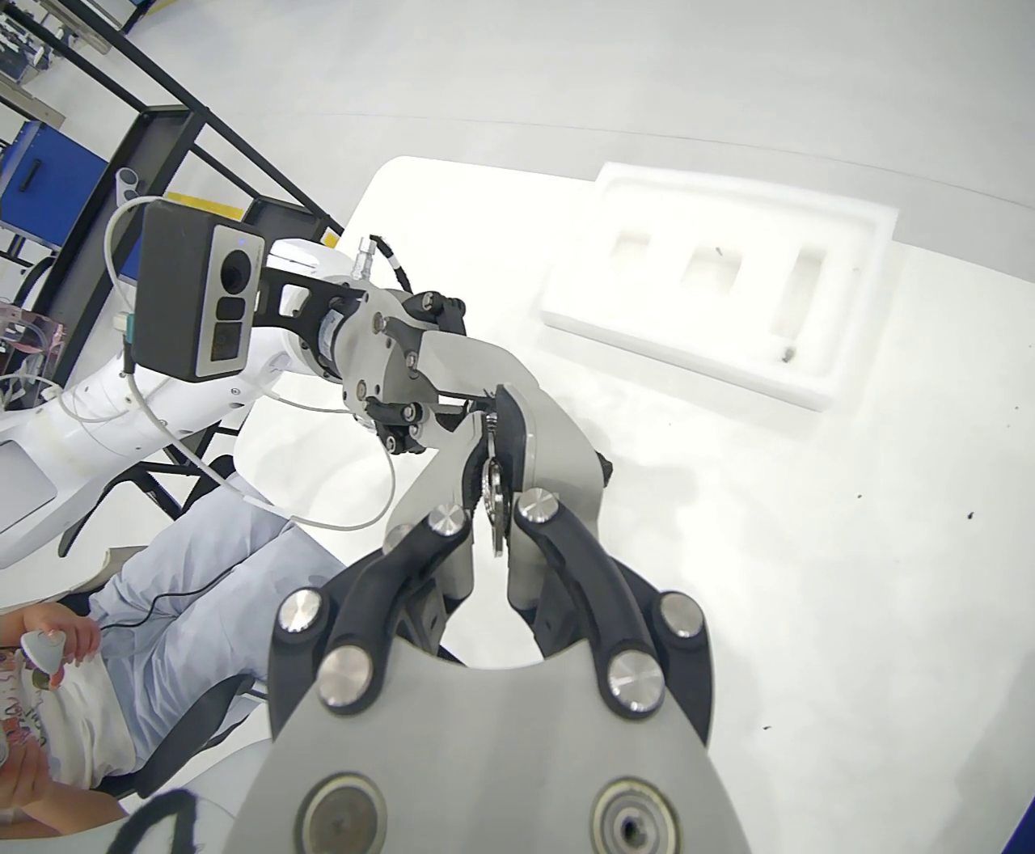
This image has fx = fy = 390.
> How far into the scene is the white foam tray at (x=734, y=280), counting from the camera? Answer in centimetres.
38.6 centimetres
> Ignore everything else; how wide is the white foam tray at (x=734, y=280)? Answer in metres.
0.207 metres
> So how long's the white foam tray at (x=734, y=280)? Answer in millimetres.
310 millimetres
